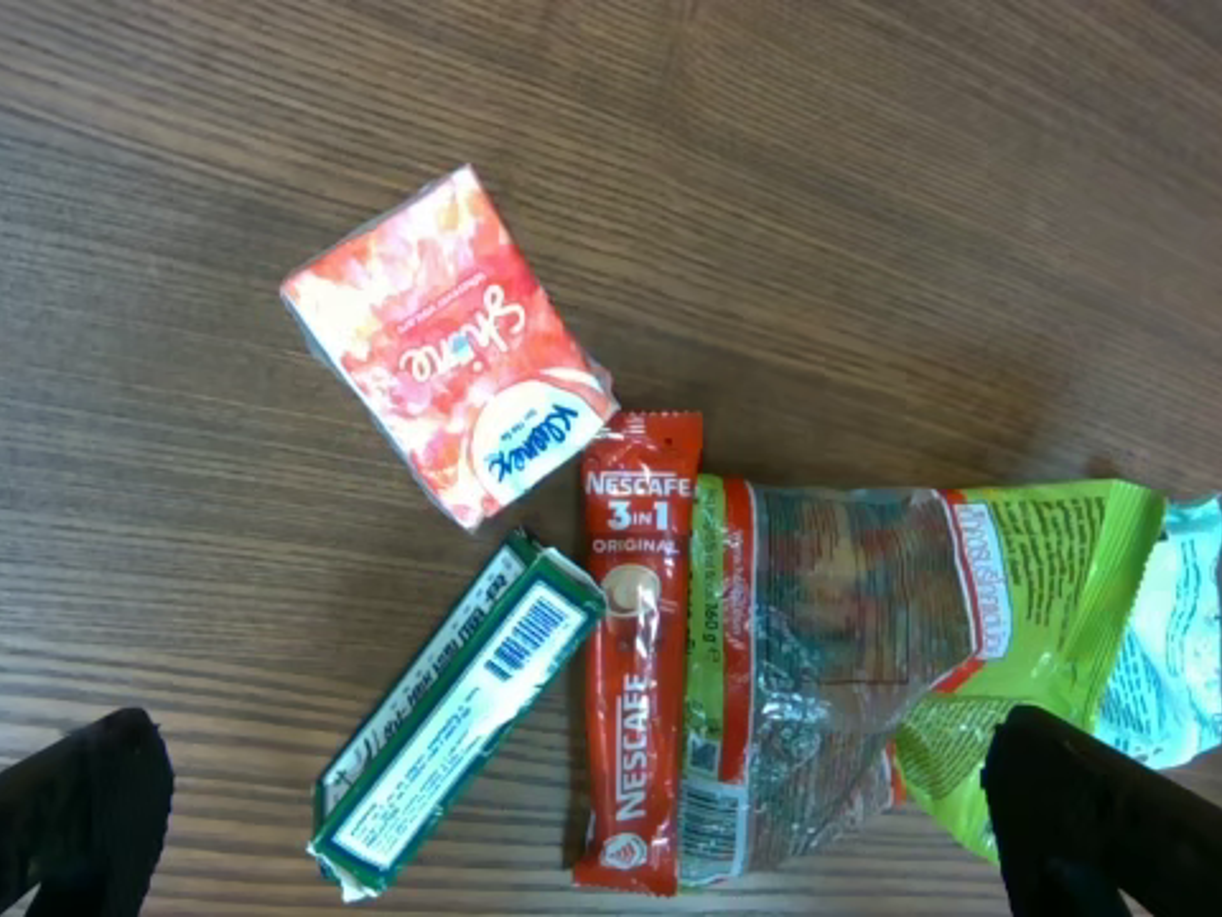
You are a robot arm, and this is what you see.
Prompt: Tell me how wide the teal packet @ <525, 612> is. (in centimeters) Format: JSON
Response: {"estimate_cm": 3.1}

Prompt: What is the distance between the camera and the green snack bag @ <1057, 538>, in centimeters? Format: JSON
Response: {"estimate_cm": 25.9}

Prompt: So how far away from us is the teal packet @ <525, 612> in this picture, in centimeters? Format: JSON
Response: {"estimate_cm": 20.9}

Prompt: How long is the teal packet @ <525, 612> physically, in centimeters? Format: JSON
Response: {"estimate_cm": 9.9}

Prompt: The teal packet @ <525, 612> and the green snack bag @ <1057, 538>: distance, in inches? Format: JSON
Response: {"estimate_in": 6.8}

